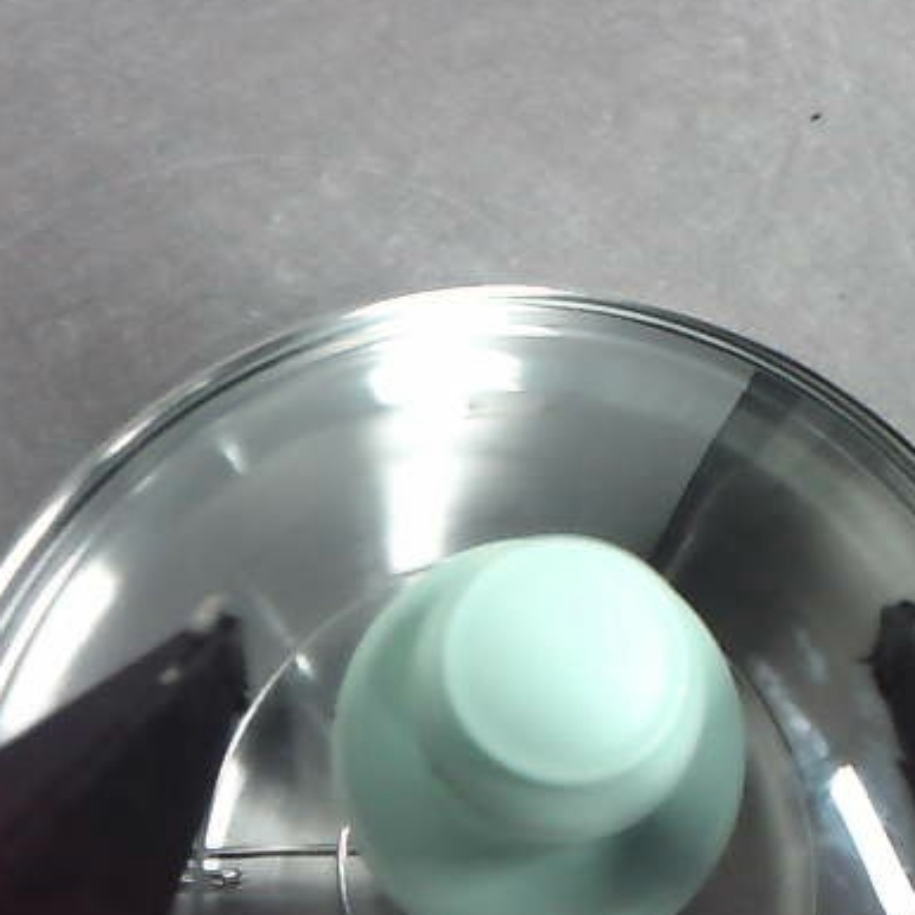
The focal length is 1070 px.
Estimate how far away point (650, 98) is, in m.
0.426
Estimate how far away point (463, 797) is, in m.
0.112
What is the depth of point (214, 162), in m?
0.386
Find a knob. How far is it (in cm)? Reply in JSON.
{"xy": [541, 728], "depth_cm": 10.8}
